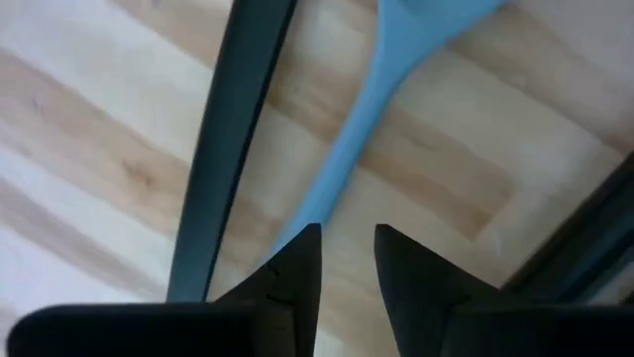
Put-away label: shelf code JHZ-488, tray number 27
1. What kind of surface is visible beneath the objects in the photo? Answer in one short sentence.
It is a wood-look surface with lighter and darker brown stripes.
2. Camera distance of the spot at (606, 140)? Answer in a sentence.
The depth is 6 in.
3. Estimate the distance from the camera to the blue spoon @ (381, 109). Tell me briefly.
5 in from the camera.
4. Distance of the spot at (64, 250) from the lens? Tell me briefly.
Estimated at 7 in.
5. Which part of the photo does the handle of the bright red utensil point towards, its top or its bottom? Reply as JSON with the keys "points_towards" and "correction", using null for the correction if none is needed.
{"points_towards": "bottom", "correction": "The utensil is light blue, not bright red."}
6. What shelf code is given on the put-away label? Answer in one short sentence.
The shelf code is JHZ-488.
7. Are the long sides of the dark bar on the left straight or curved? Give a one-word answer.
Straight
